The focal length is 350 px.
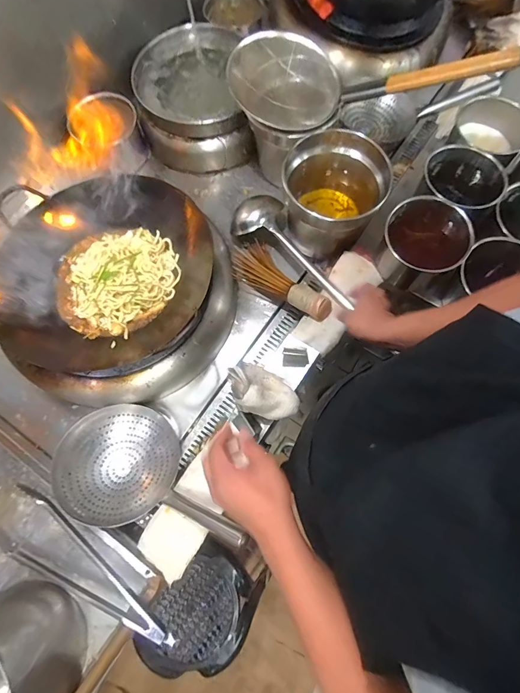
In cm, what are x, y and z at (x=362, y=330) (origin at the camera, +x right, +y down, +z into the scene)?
(18.0, -2.8, 61.3)

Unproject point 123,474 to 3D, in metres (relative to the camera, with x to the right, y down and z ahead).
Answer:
(-0.293, 0.274, 0.774)

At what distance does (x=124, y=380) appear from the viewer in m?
0.750

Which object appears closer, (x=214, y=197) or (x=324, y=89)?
(x=324, y=89)

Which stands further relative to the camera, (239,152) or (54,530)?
(239,152)

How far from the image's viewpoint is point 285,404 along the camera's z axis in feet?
2.245

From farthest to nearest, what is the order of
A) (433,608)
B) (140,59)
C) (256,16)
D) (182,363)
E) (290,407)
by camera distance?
(256,16) > (140,59) > (182,363) > (290,407) > (433,608)

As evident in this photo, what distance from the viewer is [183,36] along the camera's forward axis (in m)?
0.913

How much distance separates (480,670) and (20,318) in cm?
83.1

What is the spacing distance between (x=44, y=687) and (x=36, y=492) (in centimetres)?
30.7

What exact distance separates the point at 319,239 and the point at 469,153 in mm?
371

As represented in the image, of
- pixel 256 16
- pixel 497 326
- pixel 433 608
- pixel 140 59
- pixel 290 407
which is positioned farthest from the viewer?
pixel 256 16

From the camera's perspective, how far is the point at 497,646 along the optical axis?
6.61 inches

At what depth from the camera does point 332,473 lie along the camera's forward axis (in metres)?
0.347

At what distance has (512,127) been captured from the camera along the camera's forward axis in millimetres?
842

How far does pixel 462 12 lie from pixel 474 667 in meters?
1.591

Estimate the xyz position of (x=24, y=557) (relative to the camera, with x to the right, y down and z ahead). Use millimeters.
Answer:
(-441, 396, 683)

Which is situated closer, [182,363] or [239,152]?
[182,363]

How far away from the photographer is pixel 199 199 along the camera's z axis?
987 mm

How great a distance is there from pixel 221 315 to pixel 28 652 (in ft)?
2.229

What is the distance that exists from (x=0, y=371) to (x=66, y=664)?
0.597 meters

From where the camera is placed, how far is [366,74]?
999 millimetres

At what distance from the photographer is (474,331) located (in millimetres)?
290
